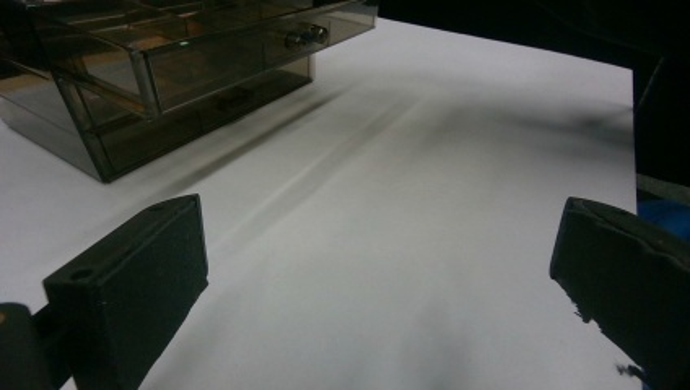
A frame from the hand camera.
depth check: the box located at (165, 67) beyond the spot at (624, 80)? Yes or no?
no
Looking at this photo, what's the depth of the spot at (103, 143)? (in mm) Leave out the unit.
217
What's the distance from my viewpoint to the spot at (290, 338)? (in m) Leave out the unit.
0.154
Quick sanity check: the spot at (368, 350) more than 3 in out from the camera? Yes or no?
yes
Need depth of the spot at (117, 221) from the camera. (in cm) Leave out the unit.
20.3
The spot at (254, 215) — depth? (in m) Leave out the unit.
0.214
